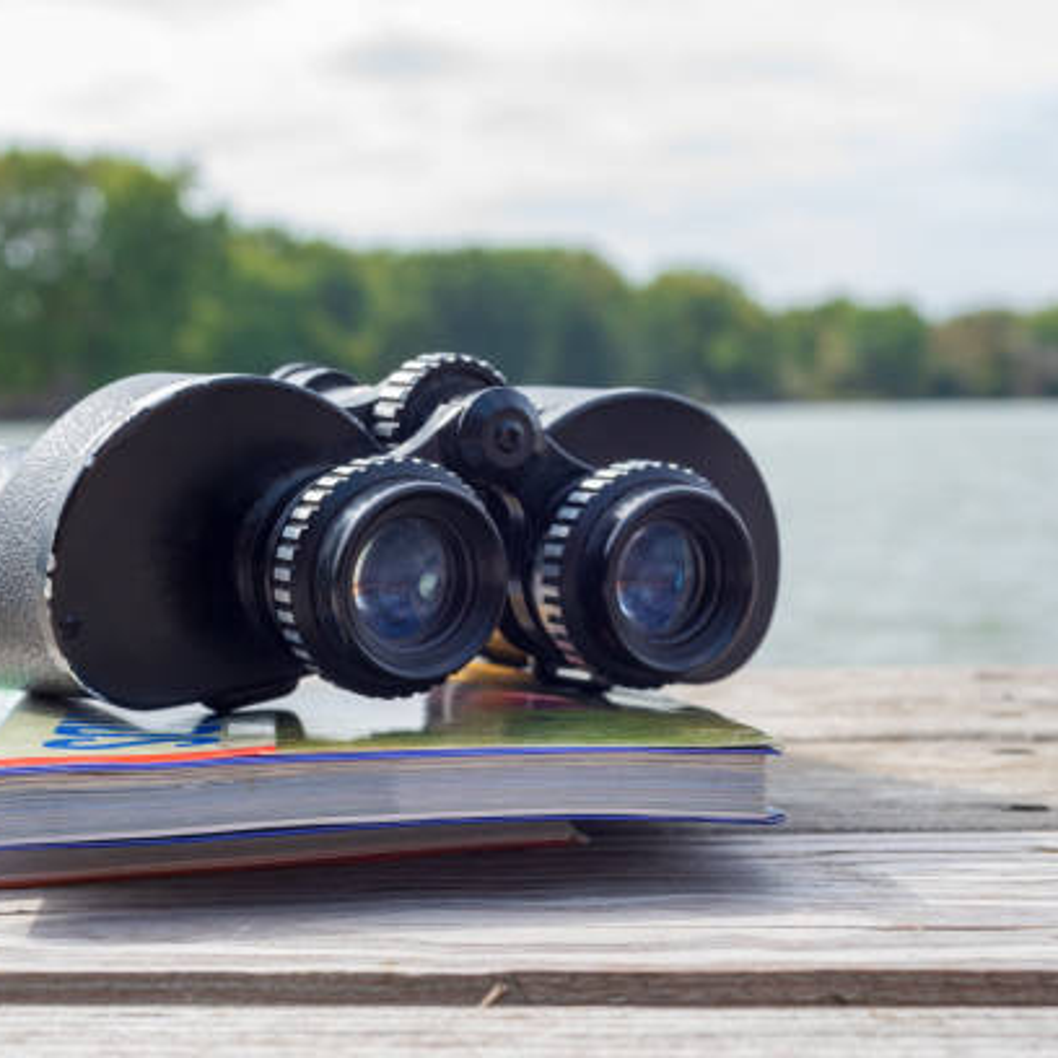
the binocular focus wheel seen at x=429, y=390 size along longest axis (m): 0.027
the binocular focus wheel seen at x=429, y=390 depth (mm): 599
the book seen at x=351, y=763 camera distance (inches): 20.2
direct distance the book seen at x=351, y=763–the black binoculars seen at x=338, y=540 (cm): 4.4
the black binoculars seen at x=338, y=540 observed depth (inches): 20.6
